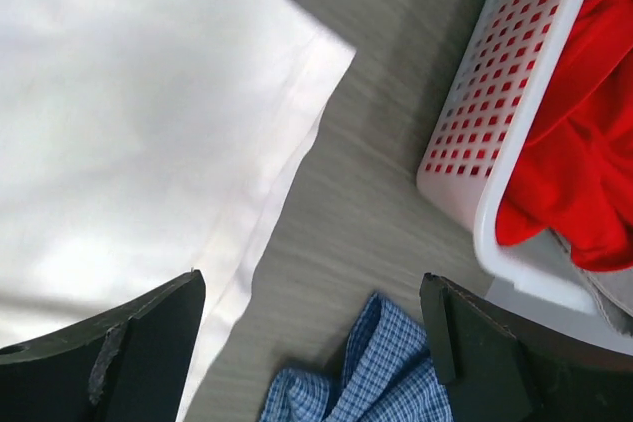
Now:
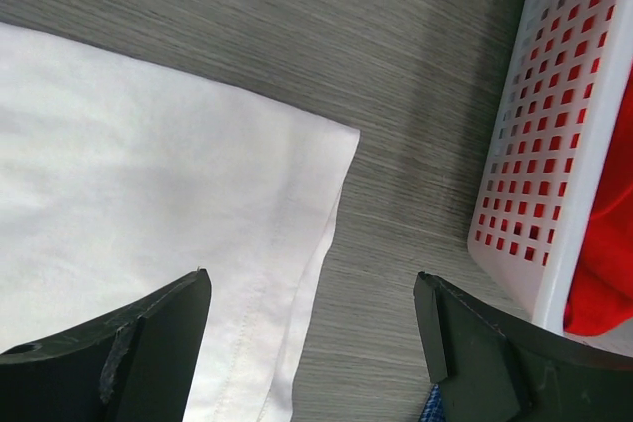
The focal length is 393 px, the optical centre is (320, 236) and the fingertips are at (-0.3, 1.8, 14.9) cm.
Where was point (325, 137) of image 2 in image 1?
[326, 46]
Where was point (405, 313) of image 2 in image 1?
[357, 228]
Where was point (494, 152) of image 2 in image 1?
[450, 100]
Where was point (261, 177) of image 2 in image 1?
[262, 69]
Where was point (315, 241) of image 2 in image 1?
[297, 141]
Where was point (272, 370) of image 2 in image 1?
[241, 253]
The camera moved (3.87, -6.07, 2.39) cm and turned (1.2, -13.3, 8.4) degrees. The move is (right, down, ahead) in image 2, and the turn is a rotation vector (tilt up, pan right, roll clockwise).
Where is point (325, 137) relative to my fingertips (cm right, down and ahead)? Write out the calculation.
Match in image 1: (326, 46)
Lens distortion: small
Without the rotation = (326, 46) rotated by (-1.2, 13.3, -8.4) degrees = (390, 46)
Shift in y = 46 - 137 = -91 px
Pixels from centre = 46 - 236 = -190 px
Depth = (focal length * move down - pixels from centre * move ahead) / shift = (393 * (-6.07) - (-190) * 2.39) / (-91) = (-2385.51 - (-454.1)) / (-91) = -1931.41 / (-91) = 21.2 cm
Right of the camera = (x - centre x) * depth / focal length = (325 - 320) * 21.2 / 393 = 0.3 cm
Down from the camera = (y - centre y) * depth / focal length = (137 - 236) * 21.2 / 393 = -5.3 cm
Offset = (right, down, depth) - fingertips = (0.3, -5.3, 21.2) - (-0.3, 1.8, 14.9) = (0.6, -7.1, 6.3) cm
Between the fingers? no
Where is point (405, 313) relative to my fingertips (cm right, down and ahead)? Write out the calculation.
Match in image 1: (357, 228)
Lens distortion: small
Without the rotation = (357, 228) rotated by (-1.2, 13.3, -8.4) degrees = (451, 224)
Shift in y = 224 - 313 = -89 px
Pixels from centre = 224 - 236 = -12 px
Depth = (focal length * move down - pixels from centre * move ahead) / shift = (393 * (-6.07) - (-12) * 2.39) / (-89) = (-2385.51 - (-28.68)) / (-89) = -2356.83 / (-89) = 26.5 cm
Right of the camera = (x - centre x) * depth / focal length = (405 - 320) * 26.5 / 393 = 5.7 cm
Down from the camera = (y - centre y) * depth / focal length = (313 - 236) * 26.5 / 393 = 5.2 cm
Offset = (right, down, depth) - fingertips = (5.7, 5.2, 26.5) - (-0.3, 1.8, 14.9) = (6.0, 3.4, 11.6) cm
Between the fingers? no
